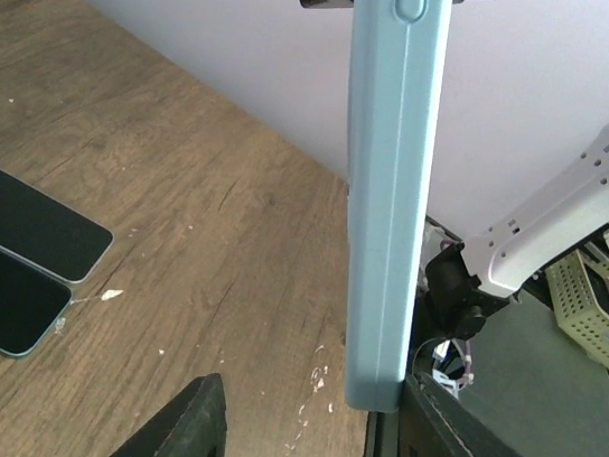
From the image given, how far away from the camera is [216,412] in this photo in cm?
9.2

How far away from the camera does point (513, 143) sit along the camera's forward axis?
71.9cm

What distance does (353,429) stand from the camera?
1.456ft

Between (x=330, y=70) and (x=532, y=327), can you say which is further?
(x=532, y=327)

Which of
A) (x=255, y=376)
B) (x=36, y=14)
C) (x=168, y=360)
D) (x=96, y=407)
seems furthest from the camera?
(x=36, y=14)

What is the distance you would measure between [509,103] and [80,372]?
67.7 centimetres

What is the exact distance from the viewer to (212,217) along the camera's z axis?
52.4 cm

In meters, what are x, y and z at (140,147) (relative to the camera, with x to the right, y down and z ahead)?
(-0.198, -0.098, 0.533)

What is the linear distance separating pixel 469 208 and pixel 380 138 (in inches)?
31.40

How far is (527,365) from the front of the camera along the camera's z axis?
27.44 inches

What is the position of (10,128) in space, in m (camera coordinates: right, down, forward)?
(-0.301, -0.102, 0.449)

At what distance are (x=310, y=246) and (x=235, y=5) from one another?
384 millimetres

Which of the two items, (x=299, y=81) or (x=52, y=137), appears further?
(x=299, y=81)

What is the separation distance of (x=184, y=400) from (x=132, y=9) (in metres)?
0.785

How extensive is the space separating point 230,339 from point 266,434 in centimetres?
9.5

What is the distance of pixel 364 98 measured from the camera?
0.066m

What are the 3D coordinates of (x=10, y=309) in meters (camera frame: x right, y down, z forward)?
(-0.227, 0.063, 0.335)

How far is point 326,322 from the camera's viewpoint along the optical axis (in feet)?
1.700

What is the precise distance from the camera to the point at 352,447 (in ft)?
1.413

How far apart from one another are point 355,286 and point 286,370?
39.2 centimetres

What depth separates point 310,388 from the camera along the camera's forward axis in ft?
1.474

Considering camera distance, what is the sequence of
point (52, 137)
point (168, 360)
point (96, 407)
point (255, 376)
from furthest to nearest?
point (52, 137), point (255, 376), point (168, 360), point (96, 407)

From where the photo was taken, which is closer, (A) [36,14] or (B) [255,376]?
(B) [255,376]
